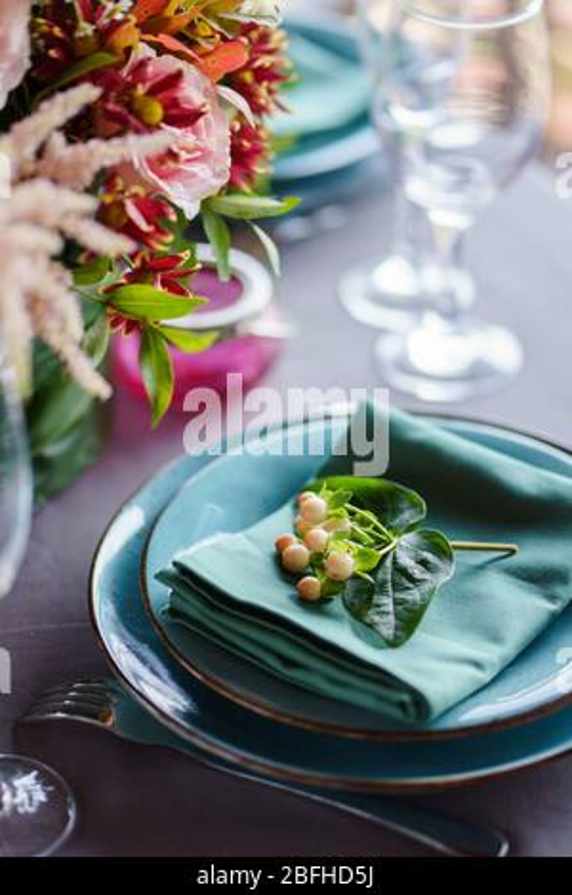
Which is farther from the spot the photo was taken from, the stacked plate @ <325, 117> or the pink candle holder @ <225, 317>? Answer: stacked plate
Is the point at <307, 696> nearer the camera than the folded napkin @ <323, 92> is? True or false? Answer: True
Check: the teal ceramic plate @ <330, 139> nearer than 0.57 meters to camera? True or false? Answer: False
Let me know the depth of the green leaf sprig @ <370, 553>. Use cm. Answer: 95.5
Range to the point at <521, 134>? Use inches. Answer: 48.5
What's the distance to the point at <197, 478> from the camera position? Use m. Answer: 1.032
